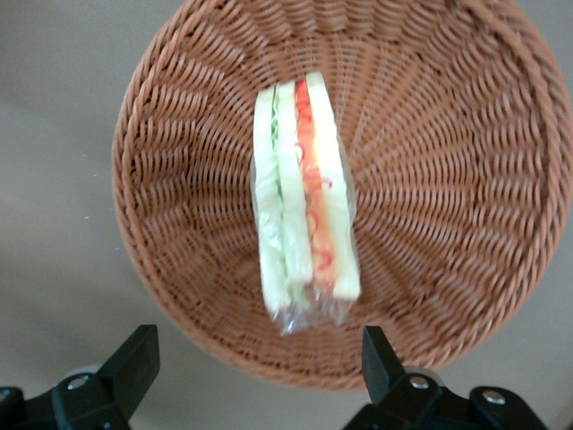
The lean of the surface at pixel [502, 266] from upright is 28 deg.
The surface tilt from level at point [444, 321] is 60 deg.
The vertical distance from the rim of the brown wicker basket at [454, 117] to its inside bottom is 0.045 metres.
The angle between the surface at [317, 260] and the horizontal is 37 deg.
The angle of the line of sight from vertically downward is 15 deg.
